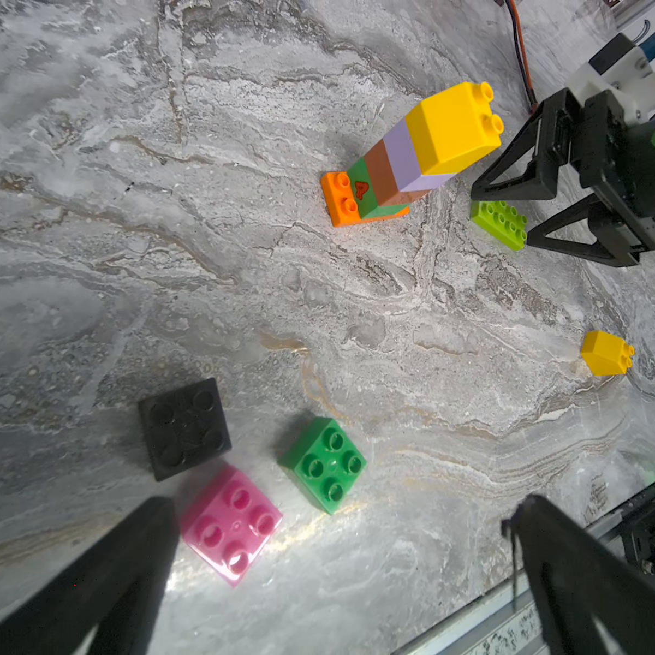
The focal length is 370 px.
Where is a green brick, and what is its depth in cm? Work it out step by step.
Pixel: (325, 460)
Edges: (300, 436), (351, 487)
Apparent size = √((351 - 300)² + (487 - 436)²) = 72 px
Actual size ≈ 3.7 cm
Depth = focal length × actual size / apparent size = 370 × 3.7 / 72 = 19.0 cm
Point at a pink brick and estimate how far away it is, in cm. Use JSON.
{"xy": [230, 522], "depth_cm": 16.1}
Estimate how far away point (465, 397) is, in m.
0.277
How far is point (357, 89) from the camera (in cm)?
27.1
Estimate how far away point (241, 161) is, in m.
0.211
